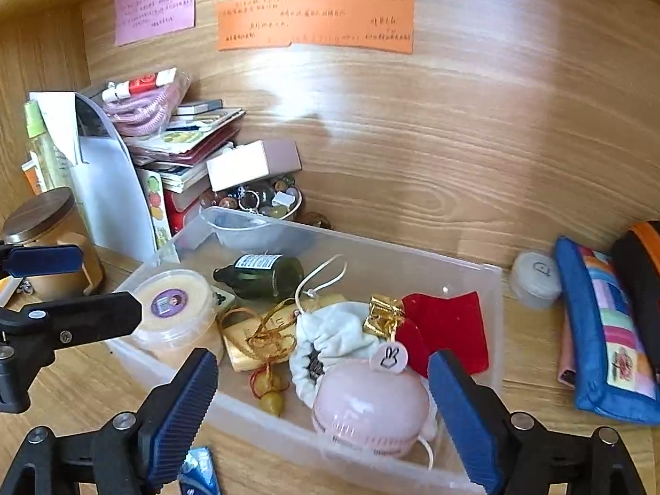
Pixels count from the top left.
[request] Splitting the image with a vertical line between the small blue packet seen at (x=201, y=481) and the white pouch, is the small blue packet seen at (x=201, y=481) in the right or left part?
[reply] left
[request] Suppose a depth-based mist overlay is applied to the picture. Which of the pink round gadget or the dark green spray bottle seen at (x=262, y=276) would be hidden less by the mist?
[reply] the pink round gadget
[request] Which of the white pouch or the small blue packet seen at (x=201, y=481) survives longer if the picture is cropped upward from its bottom?
[reply] the white pouch
[request] Suppose something hits the small blue packet seen at (x=201, y=481) on the side next to the pink round gadget. Does the small blue packet seen at (x=201, y=481) move right or left in the image?
[reply] left
[request] If a curtain were drawn across the photo starting from the right edge, would the red cloth seen at (x=455, y=331) be hidden before the centre is?
[reply] yes
[request] To drag a cursor across this photo from the gold-corded charm to the pink round gadget, which way would you move the mouse, left or right?
[reply] right
